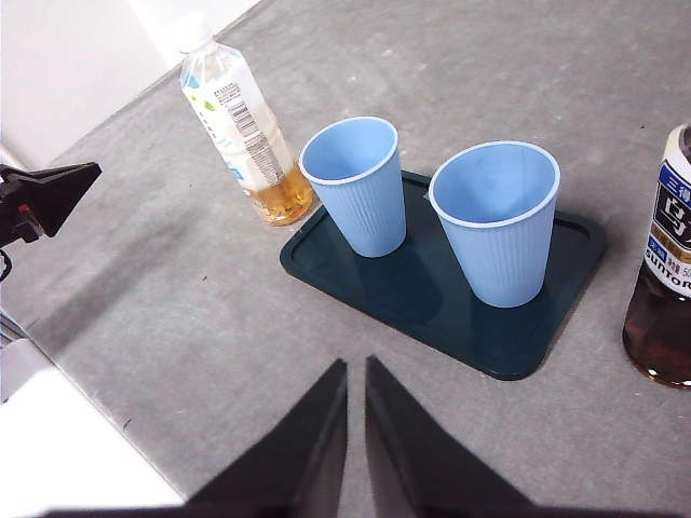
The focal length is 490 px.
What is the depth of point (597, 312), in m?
0.359
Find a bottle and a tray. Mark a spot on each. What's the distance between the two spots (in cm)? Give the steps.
Bottle: pixel (224, 96), depth ≈ 41.7 cm
Tray: pixel (414, 288), depth ≈ 41.8 cm
Difference in the image plane ≈ 23.1 cm
Depth difference = 41.8 − 41.7 = 0.1 cm
Straight-line distance = √(difference in the image plane² + depth difference²) = √(23.1² + 0.1²) = 23.1 cm
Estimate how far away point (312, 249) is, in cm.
48.5
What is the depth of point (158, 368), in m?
0.450
